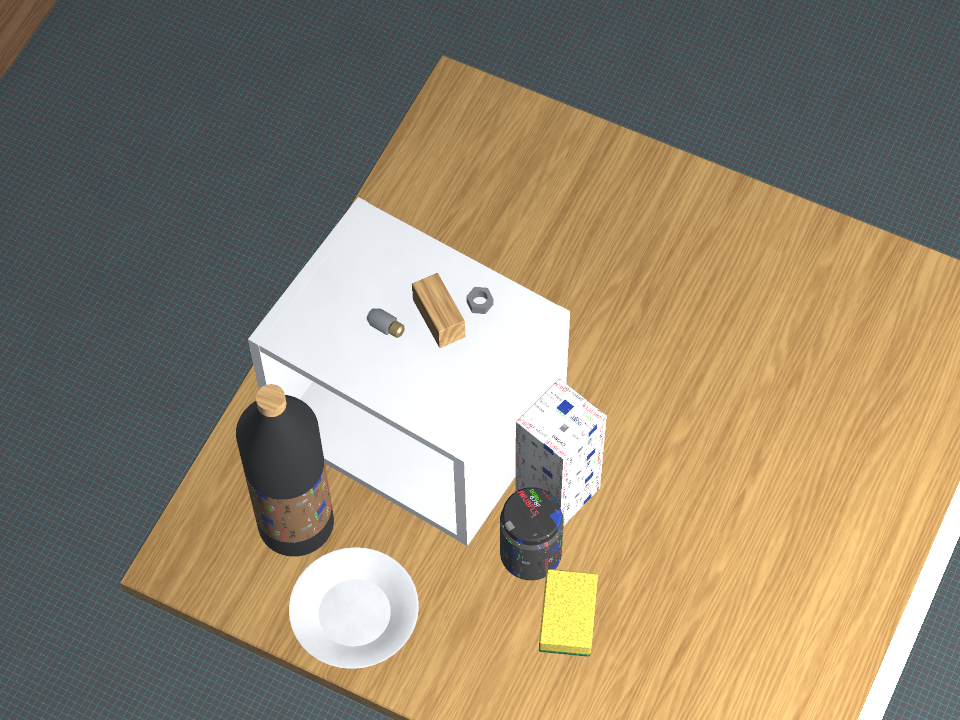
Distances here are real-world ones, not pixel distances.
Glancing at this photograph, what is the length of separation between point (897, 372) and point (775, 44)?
3.649ft

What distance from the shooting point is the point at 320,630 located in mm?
2470

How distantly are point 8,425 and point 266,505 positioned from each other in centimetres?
99.8

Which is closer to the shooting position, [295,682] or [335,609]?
[335,609]

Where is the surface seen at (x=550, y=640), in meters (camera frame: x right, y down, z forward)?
(0.078, 0.309, 2.436)

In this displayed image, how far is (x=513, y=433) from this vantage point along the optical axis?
8.058ft

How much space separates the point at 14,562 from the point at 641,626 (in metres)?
1.106

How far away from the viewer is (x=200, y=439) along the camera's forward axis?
10.734 ft

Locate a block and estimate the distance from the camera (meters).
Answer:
(438, 310), 2.373 meters

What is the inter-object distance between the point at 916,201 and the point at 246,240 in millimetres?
1048

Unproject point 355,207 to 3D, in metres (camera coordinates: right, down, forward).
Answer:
(-0.140, -0.171, 2.479)

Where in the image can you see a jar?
(531, 533)

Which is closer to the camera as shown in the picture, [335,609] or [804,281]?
[335,609]

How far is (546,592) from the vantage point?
8.081 feet

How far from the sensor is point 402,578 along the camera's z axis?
2.487 meters

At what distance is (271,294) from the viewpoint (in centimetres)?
338.8

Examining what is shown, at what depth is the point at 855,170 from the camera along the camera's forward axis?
11.432 ft

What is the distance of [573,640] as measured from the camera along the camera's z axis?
2.436m

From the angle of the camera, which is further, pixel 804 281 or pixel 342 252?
pixel 804 281
